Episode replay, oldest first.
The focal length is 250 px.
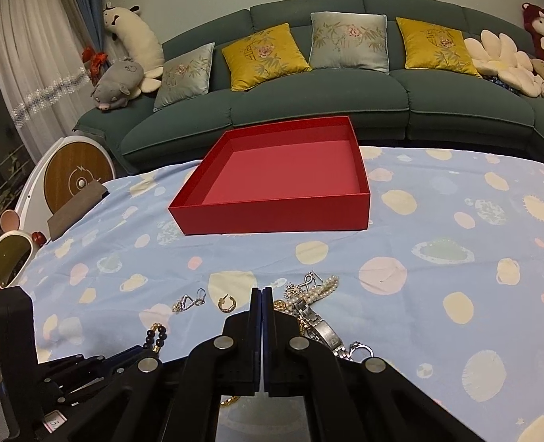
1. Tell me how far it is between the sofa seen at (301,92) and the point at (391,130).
Looks like 381mm.
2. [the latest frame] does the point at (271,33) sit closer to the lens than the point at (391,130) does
No.
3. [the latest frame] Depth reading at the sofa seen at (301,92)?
The sofa seen at (301,92) sits about 856mm away.
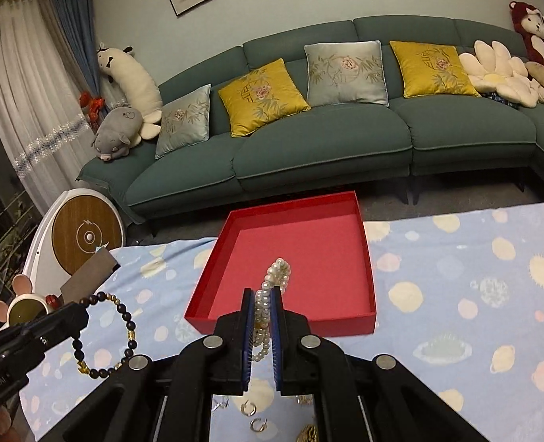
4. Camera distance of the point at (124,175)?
Roughly 1221mm.
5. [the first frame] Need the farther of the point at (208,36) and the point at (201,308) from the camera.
My answer is the point at (208,36).
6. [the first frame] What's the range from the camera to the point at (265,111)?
I'd say 881mm.
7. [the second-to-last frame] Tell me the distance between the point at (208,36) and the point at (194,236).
1598mm
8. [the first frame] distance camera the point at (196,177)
Somewhere near 355mm.
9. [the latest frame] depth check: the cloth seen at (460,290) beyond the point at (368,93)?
No.
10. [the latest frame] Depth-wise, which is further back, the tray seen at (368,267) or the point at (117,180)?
Farther: the point at (117,180)
